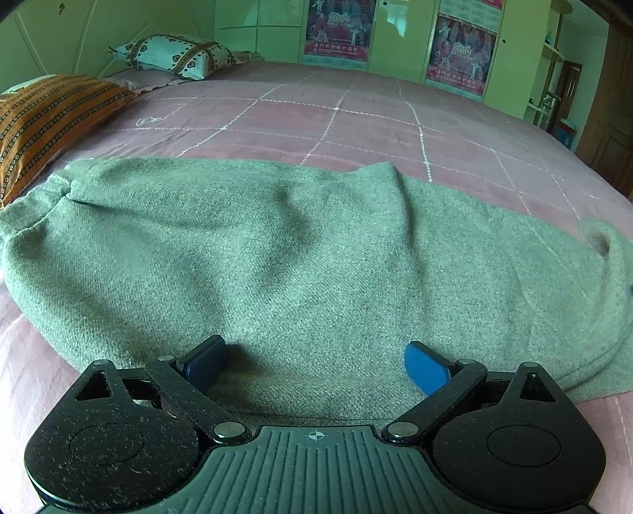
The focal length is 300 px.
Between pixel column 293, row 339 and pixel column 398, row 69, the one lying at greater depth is pixel column 398, row 69.
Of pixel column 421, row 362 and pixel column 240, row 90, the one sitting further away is pixel column 240, row 90.
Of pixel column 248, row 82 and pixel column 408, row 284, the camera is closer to pixel column 408, row 284.
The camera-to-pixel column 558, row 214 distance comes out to 12.9 inches.
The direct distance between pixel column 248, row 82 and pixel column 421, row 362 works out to 30.1 inches.
